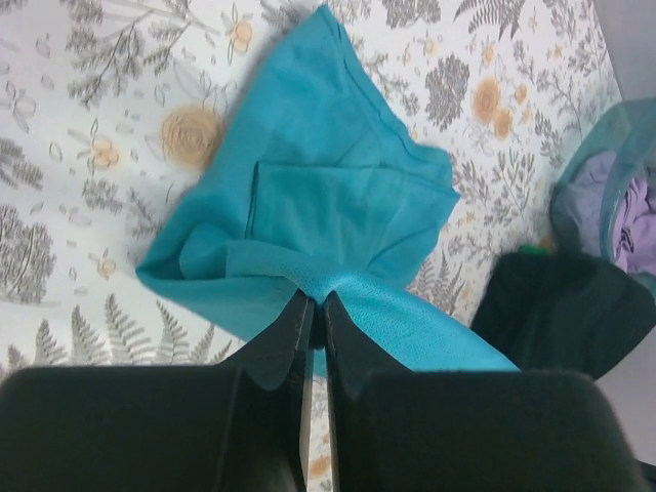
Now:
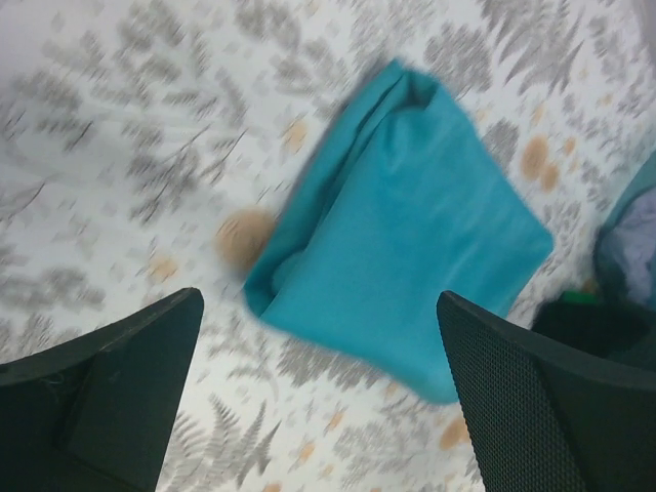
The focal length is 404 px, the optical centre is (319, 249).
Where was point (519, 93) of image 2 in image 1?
[468, 31]
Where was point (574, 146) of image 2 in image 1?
[526, 94]
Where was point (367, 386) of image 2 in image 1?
hidden
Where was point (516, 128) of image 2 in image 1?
[466, 66]
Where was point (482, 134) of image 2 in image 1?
[432, 66]
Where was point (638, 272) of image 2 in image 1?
[590, 229]
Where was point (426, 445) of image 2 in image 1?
hidden
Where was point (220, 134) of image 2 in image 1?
[165, 21]
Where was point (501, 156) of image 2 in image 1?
[453, 93]
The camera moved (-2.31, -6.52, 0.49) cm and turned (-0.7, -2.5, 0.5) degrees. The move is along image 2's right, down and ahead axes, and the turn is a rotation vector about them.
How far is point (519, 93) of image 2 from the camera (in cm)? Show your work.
Same point in image 1: (468, 31)
Lens distortion: small
Corrected for the turn = (468, 31) rotated by (0.7, 2.5, -0.5) degrees = (487, 19)
Shift in y = 19 - 93 = -74 px
Pixels from centre = 19 - 249 = -230 px
Depth = (focal length * move down - pixels from centre * move ahead) / shift = (404 * (-6.52) - (-230) * 0.49) / (-74) = (-2634.08 - (-112.7)) / (-74) = -2521.38 / (-74) = 34.1 cm
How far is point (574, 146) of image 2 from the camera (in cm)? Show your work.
Same point in image 1: (526, 94)
Lens distortion: small
Corrected for the turn = (526, 94) rotated by (0.7, 2.5, -0.5) degrees = (548, 83)
Shift in y = 83 - 146 = -63 px
Pixels from centre = 83 - 249 = -166 px
Depth = (focal length * move down - pixels from centre * move ahead) / shift = (404 * (-6.52) - (-166) * 0.49) / (-63) = (-2634.08 - (-81.34)) / (-63) = -2552.74 / (-63) = 40.5 cm
